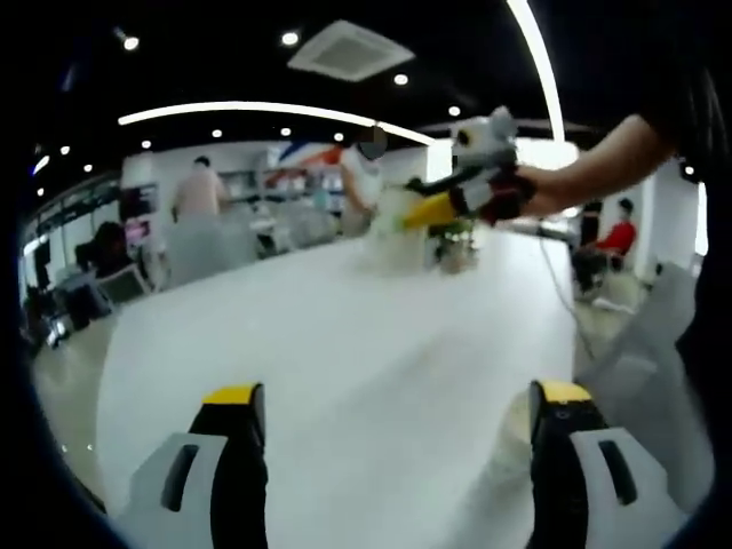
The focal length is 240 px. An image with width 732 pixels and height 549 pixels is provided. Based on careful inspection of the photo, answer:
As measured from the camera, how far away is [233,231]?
0.925 metres

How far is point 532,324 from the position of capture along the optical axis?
49.0cm

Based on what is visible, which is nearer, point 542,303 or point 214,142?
point 542,303

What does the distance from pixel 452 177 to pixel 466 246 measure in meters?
0.571

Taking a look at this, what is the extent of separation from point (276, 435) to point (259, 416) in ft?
0.745

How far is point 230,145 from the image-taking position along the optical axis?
3.494 meters

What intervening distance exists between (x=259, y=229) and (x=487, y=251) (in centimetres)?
250.7

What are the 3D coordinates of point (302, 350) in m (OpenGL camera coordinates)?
(-0.164, -0.129, -0.419)

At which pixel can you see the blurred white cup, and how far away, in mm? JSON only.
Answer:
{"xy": [395, 227], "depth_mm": 239}

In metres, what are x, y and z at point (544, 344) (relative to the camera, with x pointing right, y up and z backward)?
(0.313, -0.129, -0.411)

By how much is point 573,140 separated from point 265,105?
220.17 inches

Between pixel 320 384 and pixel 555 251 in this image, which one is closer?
pixel 320 384

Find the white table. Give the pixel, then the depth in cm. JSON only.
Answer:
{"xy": [342, 332], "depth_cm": 48.5}

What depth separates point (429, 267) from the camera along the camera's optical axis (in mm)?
901

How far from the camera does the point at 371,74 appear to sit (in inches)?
75.79

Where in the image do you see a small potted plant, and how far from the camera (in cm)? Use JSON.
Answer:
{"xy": [458, 246], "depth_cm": 82.2}

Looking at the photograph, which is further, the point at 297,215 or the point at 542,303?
the point at 297,215

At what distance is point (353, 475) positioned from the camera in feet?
0.660

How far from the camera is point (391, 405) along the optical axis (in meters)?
0.306

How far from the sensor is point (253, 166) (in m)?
3.975
